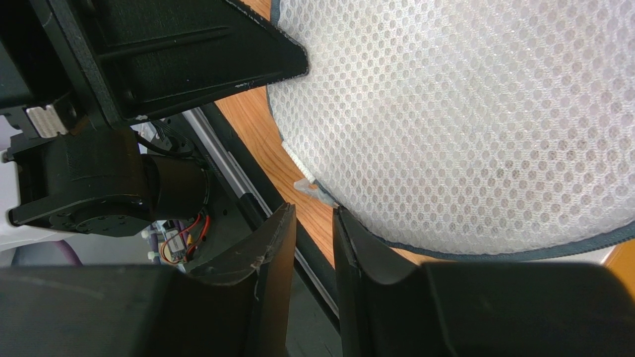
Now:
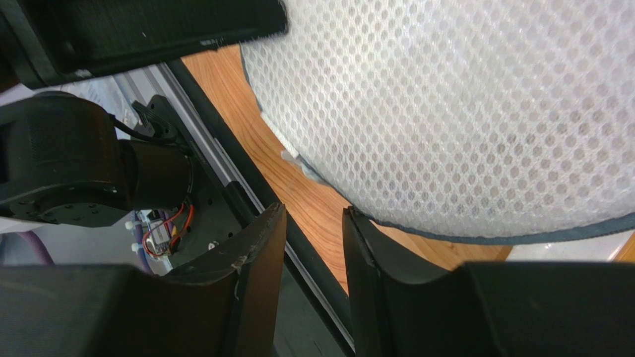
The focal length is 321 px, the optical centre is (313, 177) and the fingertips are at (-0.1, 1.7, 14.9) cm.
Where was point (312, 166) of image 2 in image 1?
[327, 190]
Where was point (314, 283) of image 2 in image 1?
[324, 290]
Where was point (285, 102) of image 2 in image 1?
[304, 133]
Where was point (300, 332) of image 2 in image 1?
[312, 336]
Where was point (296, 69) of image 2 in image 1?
[314, 104]
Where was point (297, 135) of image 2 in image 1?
[314, 162]
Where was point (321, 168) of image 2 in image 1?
[335, 192]
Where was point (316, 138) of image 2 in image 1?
[332, 164]
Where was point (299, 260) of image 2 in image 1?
[310, 267]
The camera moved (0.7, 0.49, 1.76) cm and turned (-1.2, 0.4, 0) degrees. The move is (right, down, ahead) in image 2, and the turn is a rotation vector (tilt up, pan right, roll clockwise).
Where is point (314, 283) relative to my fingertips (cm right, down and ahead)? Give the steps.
Match in image 1: (324, 290)
Lens distortion: small
Without the rotation = (324, 290) rotated by (1.2, -0.4, 0) degrees = (322, 282)
Disparity in x = 322 − 314 = 8 px, too small to triangulate
Estimated depth ≈ 24.9 cm
Right of the camera = (x − centre x) × depth ÷ focal length = (314 − 313) × 24.9 ÷ 321 = 0.1 cm
Down from the camera = (y − centre y) × depth ÷ focal length = (283 − 177) × 24.9 ÷ 321 = 8.2 cm
From the fingertips = (right, down, depth) − fingertips = (0.1, 8.2, 24.9) − (-0.1, 1.7, 14.9) = (0.2, 6.5, 10.0) cm
Between the fingers? no
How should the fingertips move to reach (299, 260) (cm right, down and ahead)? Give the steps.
Match in image 1: (310, 267)
Lens distortion: small, but the shift is too small to rely on once the turn is undone
Estimated depth ≈ 25.7 cm
Right of the camera = (x − centre x) × depth ÷ focal length = (299 − 313) × 25.7 ÷ 321 = -1.1 cm
Down from the camera = (y − centre y) × depth ÷ focal length = (260 − 177) × 25.7 ÷ 321 = 6.6 cm
From the fingertips = (right, down, depth) − fingertips = (-1.1, 6.6, 25.7) − (-0.1, 1.7, 14.9) = (-1.0, 4.9, 10.8) cm
Between the fingers? no
